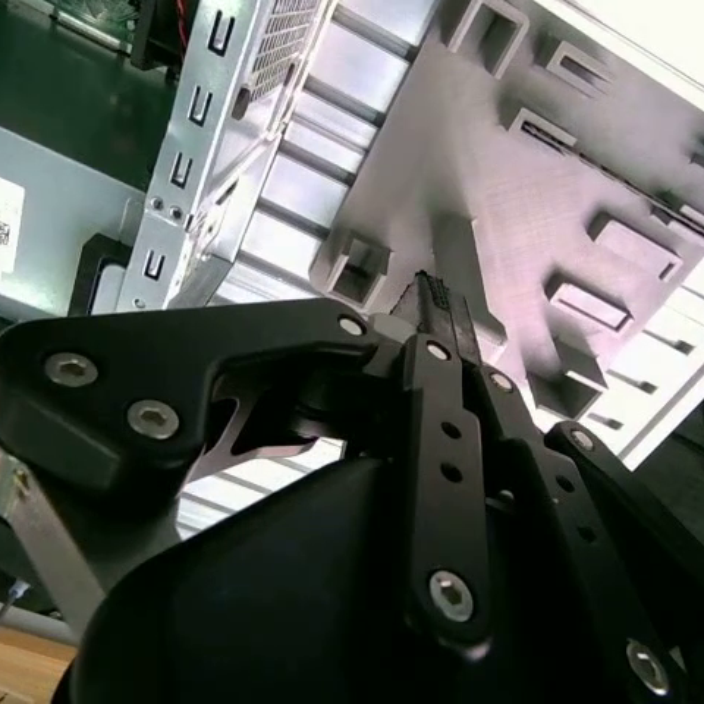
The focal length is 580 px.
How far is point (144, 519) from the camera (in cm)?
7.6
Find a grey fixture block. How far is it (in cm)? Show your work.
Pixel: (628, 242)
Edges: (593, 222), (676, 272)
Apparent size = sqrt((676 - 593)^2 + (272 - 222)^2) = 97 px
Physical size ≈ 6.2 cm
Depth = focal length * physical size / apparent size = 580 * 6.2 / 97 = 37.1 cm
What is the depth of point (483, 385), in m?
0.127
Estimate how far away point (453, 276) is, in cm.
30.8
